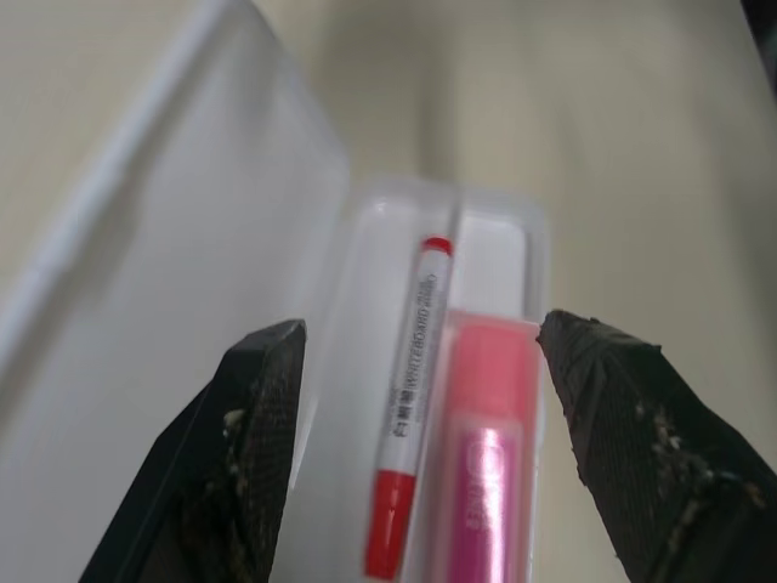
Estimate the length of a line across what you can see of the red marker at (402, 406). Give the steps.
True span ≈ 1.4 cm
Opposite edges: (388, 404), (425, 410)
Apparent span = √((425 - 388)² + (410 - 404)²) = 37 px
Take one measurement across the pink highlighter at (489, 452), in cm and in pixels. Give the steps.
True span ≈ 3.1 cm
Opposite edges: (442, 449), (533, 455)
Apparent span = √((533 - 442)² + (455 - 449)²) = 91 px
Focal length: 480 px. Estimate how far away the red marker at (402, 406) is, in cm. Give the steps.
Depth = focal length · true span / apparent span = 480 · 1.4 / 37 = 18.2 cm
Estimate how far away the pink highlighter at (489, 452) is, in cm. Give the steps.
Depth = focal length · true span / apparent span = 480 · 3.1 / 91 = 16.4 cm
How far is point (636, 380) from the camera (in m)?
0.069
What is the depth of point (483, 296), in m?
0.197
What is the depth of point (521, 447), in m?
0.161
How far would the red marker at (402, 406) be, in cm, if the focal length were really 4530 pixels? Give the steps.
Depth = focal length · true span / apparent span = 4530 · 1.4 / 37 = 171.4 cm
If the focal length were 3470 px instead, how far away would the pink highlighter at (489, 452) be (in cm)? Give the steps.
Depth = focal length · true span / apparent span = 3470 · 3.1 / 91 = 118.2 cm
